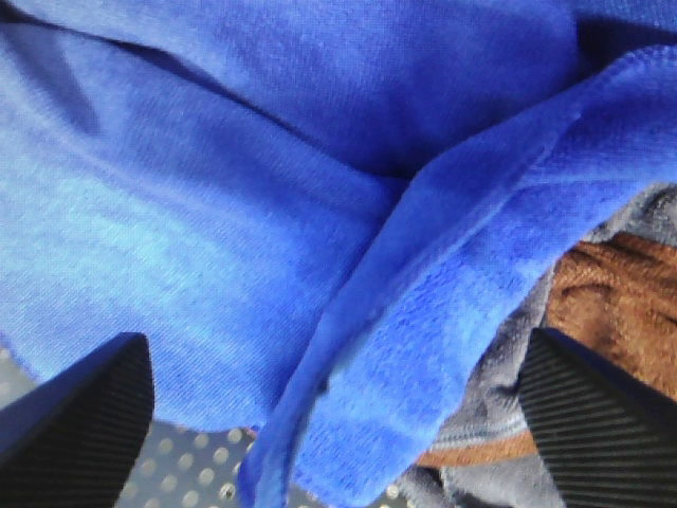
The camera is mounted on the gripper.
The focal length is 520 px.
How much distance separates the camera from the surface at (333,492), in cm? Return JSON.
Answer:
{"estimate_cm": 18.4}
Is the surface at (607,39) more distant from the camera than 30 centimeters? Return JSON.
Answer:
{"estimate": false}
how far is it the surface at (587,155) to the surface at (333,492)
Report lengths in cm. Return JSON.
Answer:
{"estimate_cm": 13.8}
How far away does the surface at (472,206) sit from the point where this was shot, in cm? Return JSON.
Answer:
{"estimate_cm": 11.6}
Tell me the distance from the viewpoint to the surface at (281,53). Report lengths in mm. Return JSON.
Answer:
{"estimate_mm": 134}
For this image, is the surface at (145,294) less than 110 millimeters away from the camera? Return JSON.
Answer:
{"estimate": false}
